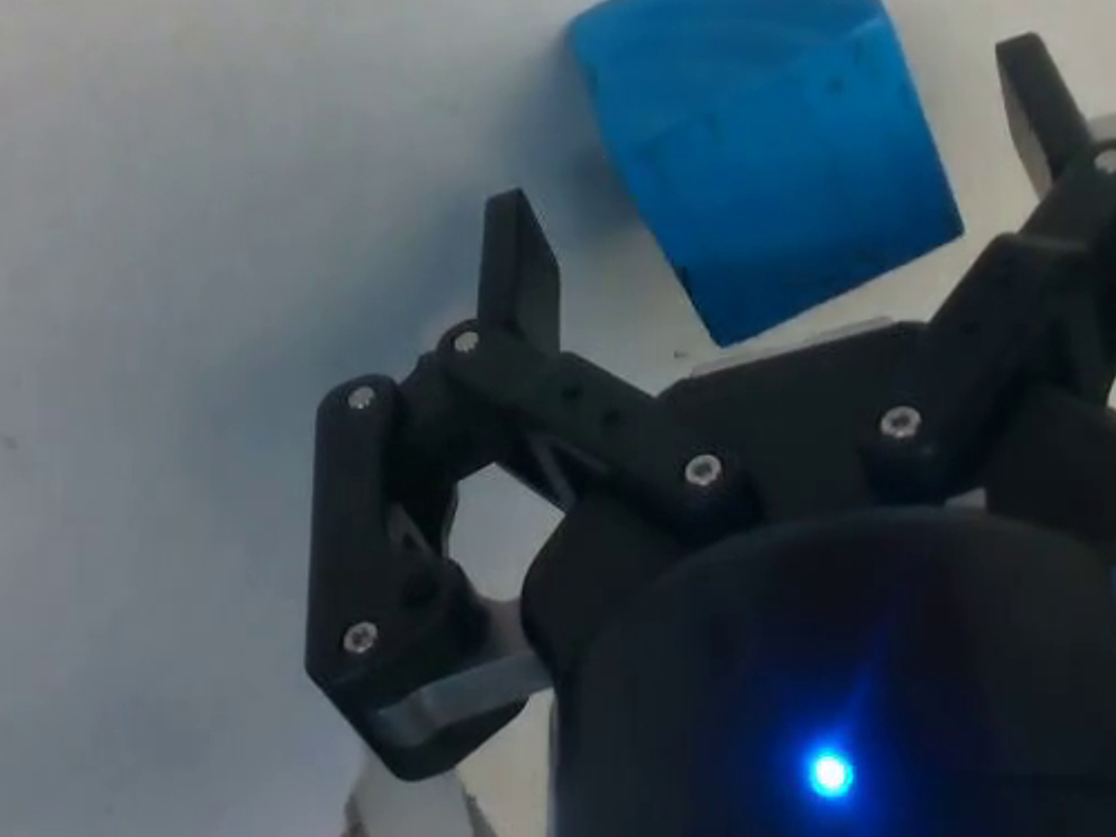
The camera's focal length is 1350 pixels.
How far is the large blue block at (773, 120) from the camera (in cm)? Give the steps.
Physical size ≈ 5.0 cm
Edge pixels: (629, 192), (905, 55)
Size in pixels = sqrt((905 - 629)^2 + (192 - 55)^2) = 308 px
Depth = focal length * physical size / size in pixels = 1350 * 5.0 / 308 = 21.9 cm
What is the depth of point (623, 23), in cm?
24.9
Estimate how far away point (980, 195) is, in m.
0.301
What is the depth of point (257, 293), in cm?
28.1
